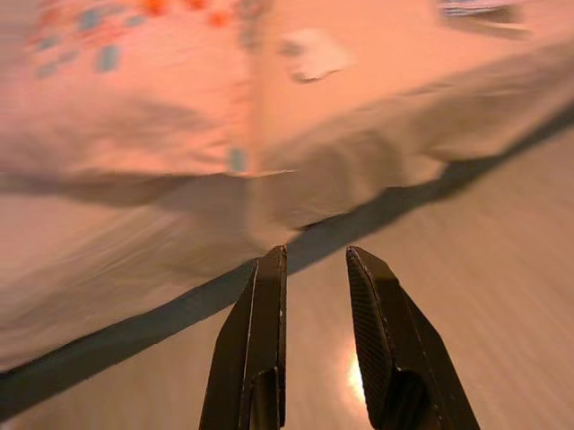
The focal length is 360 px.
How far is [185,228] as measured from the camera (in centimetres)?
51.3

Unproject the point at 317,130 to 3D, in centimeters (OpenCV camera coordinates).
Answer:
(4.1, -10.7, 48.7)

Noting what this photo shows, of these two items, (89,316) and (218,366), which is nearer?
(218,366)

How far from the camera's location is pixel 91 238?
497 mm

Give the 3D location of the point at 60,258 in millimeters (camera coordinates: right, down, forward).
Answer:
(-302, 64, 490)

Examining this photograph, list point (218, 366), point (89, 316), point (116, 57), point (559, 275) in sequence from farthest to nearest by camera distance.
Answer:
point (559, 275) → point (89, 316) → point (116, 57) → point (218, 366)

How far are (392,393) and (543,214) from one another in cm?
95.9

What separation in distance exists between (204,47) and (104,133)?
161 millimetres

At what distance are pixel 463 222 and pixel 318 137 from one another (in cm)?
52.1

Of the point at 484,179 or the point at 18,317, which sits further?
the point at 484,179

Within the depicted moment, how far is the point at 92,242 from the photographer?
49.6 centimetres

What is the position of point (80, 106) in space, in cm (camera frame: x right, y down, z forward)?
(-24.2, -12.3, 43.1)

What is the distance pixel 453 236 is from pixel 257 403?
0.861 m

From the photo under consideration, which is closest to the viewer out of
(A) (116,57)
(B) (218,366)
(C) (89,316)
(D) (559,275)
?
(B) (218,366)

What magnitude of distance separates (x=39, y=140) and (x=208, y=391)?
493mm

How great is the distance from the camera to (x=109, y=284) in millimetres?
532

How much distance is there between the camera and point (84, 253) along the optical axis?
494 mm

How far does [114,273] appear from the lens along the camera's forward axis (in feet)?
1.706

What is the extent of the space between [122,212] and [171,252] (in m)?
0.087

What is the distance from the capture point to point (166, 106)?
42.7cm

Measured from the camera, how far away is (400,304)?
82 millimetres

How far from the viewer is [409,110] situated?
547 mm
